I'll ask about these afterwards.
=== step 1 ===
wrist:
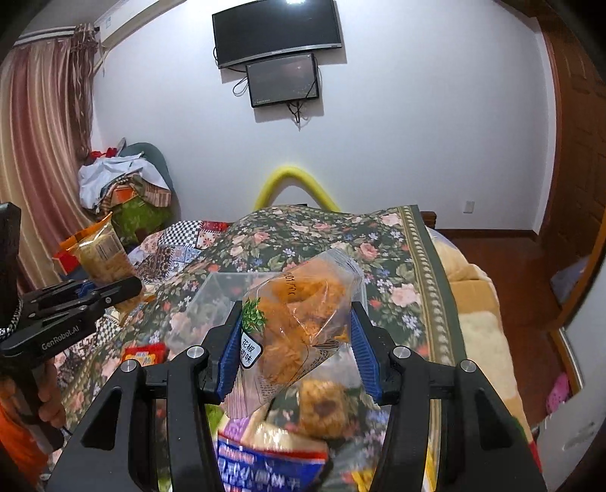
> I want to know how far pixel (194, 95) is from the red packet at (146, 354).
151.9 centimetres
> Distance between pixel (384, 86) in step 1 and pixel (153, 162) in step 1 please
155.5 centimetres
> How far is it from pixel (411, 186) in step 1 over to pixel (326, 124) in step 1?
64.6 centimetres
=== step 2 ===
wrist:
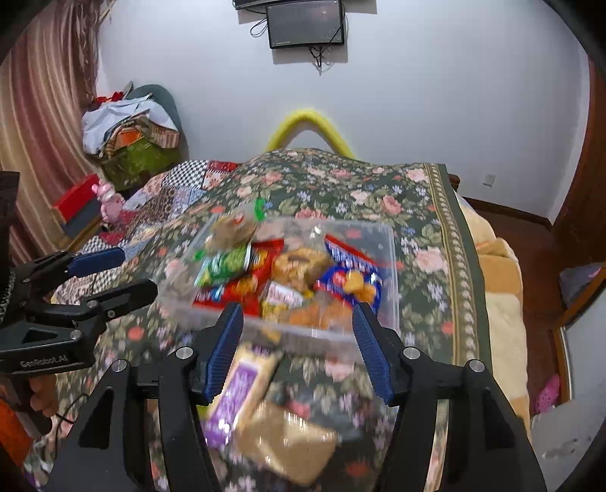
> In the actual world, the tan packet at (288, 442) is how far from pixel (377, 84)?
140.3 centimetres
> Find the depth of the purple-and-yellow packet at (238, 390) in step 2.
18.7 centimetres
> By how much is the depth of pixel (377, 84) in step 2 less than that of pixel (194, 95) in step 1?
20.4 centimetres
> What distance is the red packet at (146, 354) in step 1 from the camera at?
30.4 centimetres
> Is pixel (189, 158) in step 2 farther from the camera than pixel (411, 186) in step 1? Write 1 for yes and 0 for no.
1
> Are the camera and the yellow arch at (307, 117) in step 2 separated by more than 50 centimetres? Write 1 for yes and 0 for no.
1
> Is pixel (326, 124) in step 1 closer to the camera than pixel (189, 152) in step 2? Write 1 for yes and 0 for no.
1
